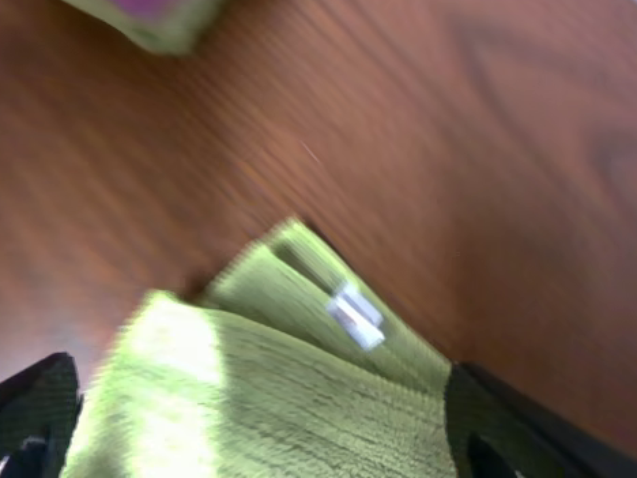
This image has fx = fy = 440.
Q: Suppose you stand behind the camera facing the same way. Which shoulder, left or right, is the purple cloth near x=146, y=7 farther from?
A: Right
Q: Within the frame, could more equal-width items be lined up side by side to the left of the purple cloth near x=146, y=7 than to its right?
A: No
